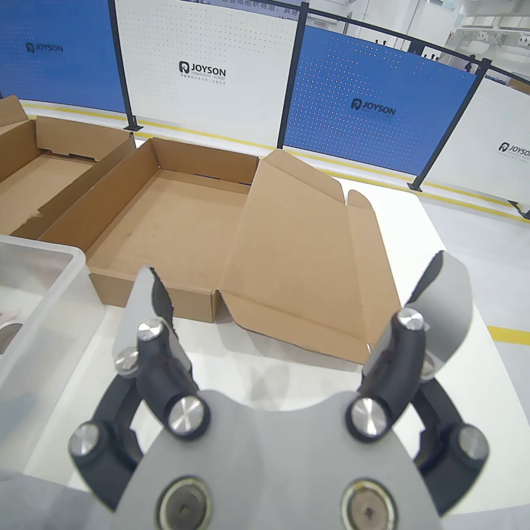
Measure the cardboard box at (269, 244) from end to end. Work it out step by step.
Real size: about 48.1 cm
Edges: (78, 200), (390, 273)
Size in the image = sqrt((390 - 78)^2 + (273 - 200)^2) = 320 px
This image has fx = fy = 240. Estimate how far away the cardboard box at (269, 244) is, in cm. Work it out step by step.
Depth = focal length * real size / size in the image = 240 * 48.1 / 320 = 36.1 cm
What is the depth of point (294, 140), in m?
2.303
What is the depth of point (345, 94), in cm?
196.7
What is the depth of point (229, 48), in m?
1.826
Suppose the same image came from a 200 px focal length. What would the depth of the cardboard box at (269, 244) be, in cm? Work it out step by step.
Depth = focal length * real size / size in the image = 200 * 48.1 / 320 = 30.1 cm
